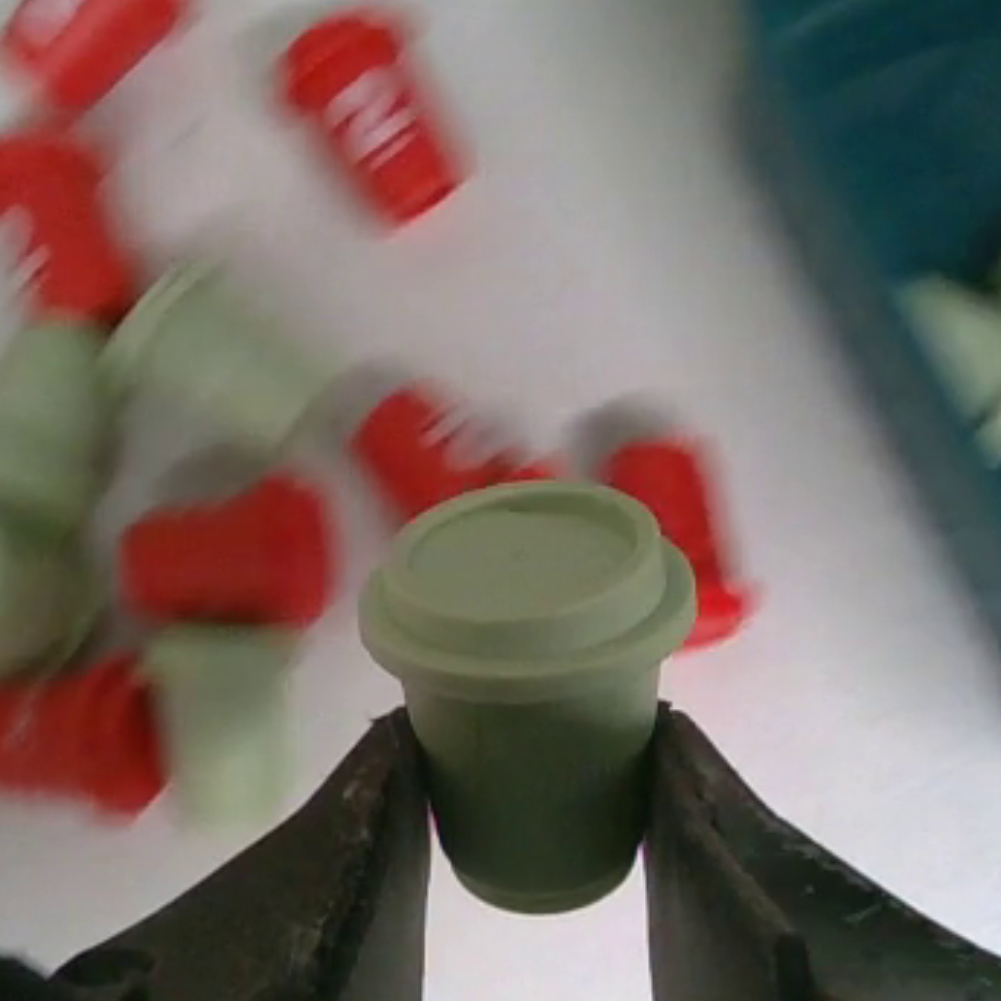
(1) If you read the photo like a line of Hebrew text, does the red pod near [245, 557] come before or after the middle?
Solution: after
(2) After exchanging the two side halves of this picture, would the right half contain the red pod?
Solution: yes
